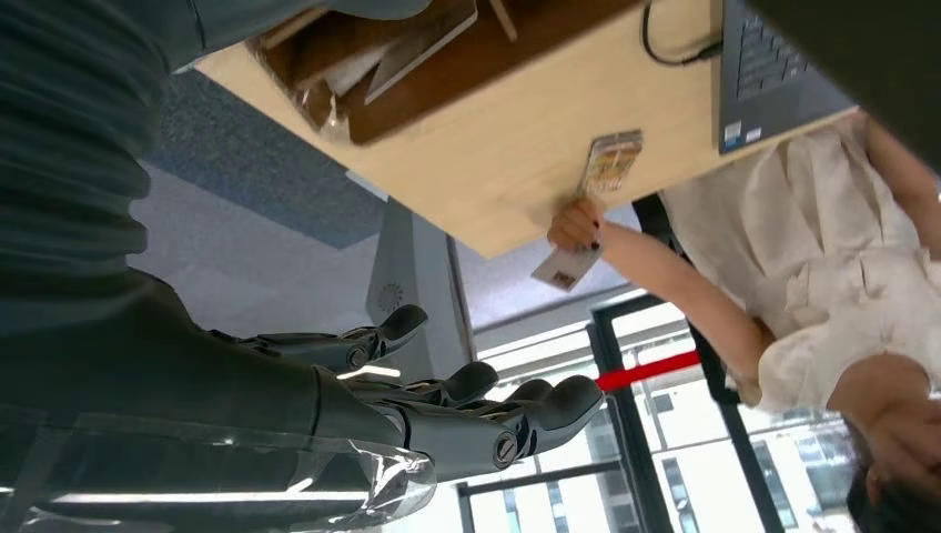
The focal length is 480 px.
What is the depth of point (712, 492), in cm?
312.6
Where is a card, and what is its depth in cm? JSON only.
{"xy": [563, 269], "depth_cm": 61.1}
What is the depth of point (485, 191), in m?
0.562
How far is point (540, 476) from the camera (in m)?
3.714
